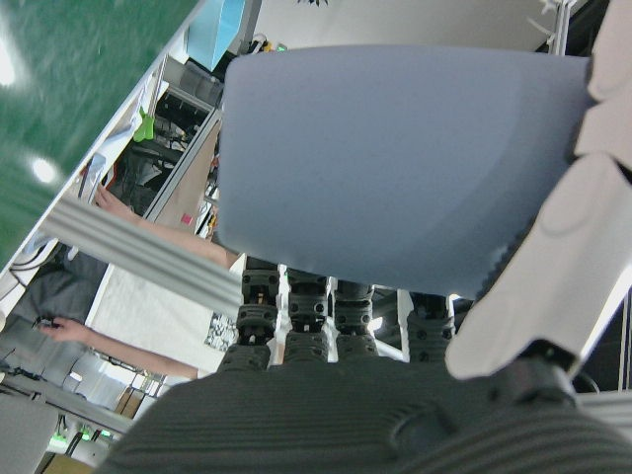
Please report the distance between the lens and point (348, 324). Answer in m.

0.206 m.

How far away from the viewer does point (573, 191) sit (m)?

0.078 m.

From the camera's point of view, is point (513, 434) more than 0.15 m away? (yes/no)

No.

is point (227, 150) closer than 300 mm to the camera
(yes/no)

Yes.

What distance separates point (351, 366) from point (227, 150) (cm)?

6.9 cm.

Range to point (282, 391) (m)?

0.090 m.

